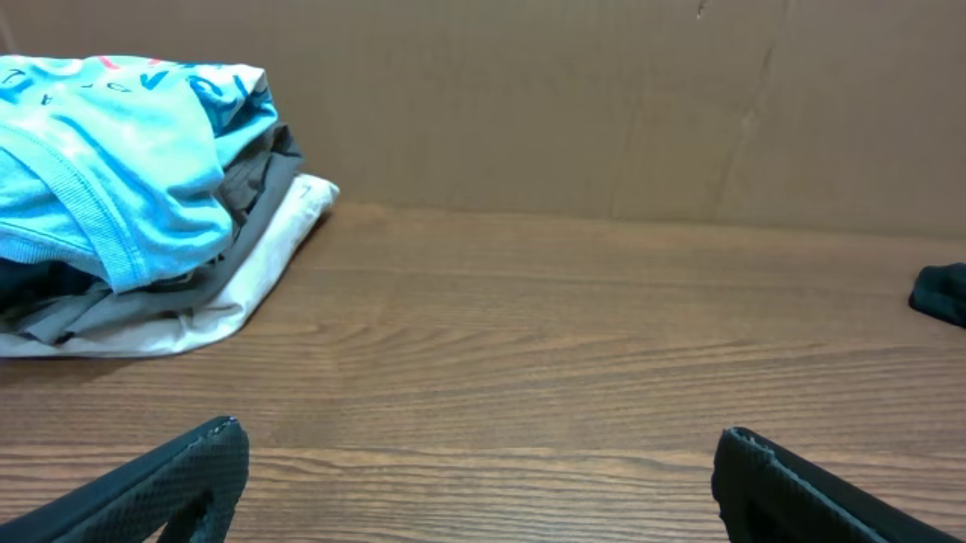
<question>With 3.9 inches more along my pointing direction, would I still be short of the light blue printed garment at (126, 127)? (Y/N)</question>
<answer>Y</answer>
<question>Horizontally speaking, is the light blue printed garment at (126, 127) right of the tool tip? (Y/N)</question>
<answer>N</answer>
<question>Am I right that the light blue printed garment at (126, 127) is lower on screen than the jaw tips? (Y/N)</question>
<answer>N</answer>
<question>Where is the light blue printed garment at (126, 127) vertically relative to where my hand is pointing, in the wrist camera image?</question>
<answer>up by 0.8 inches</answer>
